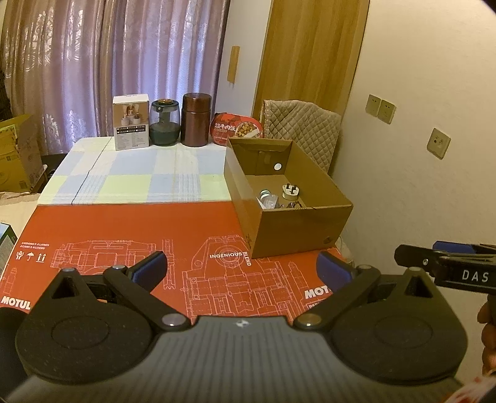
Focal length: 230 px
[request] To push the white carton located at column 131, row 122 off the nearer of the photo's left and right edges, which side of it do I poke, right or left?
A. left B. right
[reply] B.
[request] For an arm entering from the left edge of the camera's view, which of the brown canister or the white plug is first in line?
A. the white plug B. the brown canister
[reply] B.
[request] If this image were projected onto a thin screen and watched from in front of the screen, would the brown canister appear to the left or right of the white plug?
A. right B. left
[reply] B.
